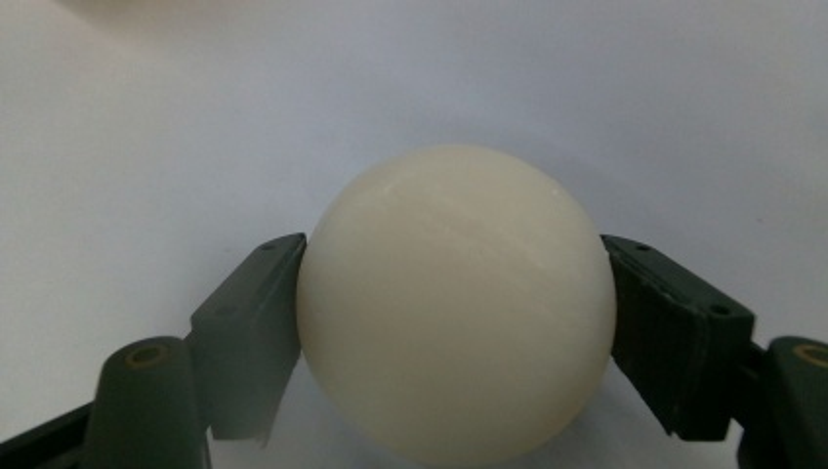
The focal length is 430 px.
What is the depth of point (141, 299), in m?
0.128
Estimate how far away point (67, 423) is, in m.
0.057
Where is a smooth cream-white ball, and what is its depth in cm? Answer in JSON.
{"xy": [455, 292], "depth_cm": 7.2}
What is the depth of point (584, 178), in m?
0.125
